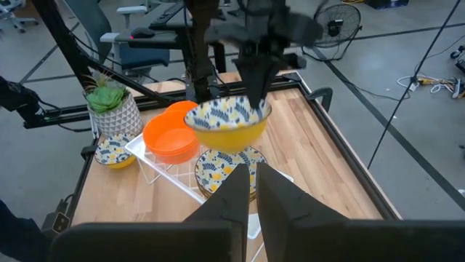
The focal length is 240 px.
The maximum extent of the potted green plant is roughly 178 mm.
